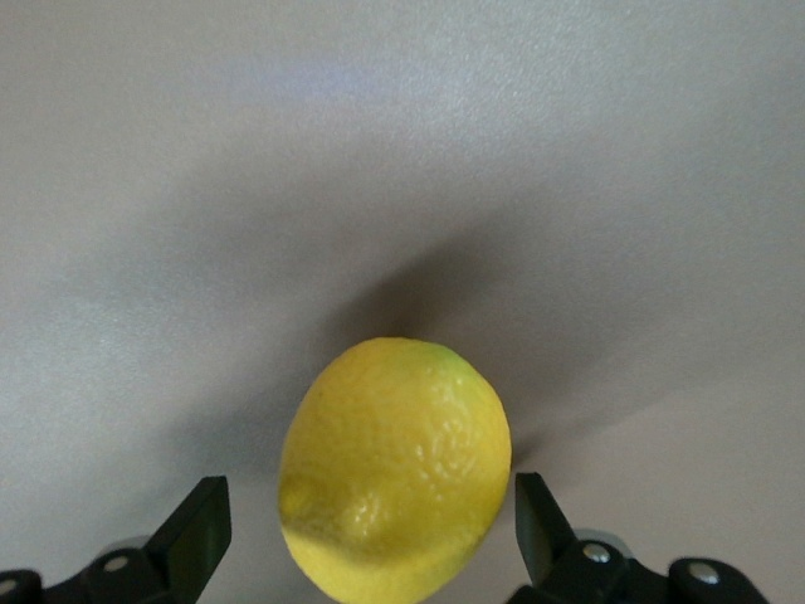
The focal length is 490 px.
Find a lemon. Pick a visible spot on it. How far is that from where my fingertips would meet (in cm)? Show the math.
Where the fingertips would meet: pixel (373, 481), depth ≈ 16.4 cm
Lemon: pixel (395, 466), depth ≈ 11.7 cm
Forward = object depth - fingertip depth = 11.7 - 16.4 = -4.7 cm
Right of the fingertips ≈ 0.8 cm
Down from the fingertips ≈ -2.1 cm
Distance = √(forward² + right² + down²) = √((-4.7)² + 0.8² + (-2.1)²) = 5.2 cm
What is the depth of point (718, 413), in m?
0.172
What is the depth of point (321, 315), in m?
0.165
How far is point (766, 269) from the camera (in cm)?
15.7
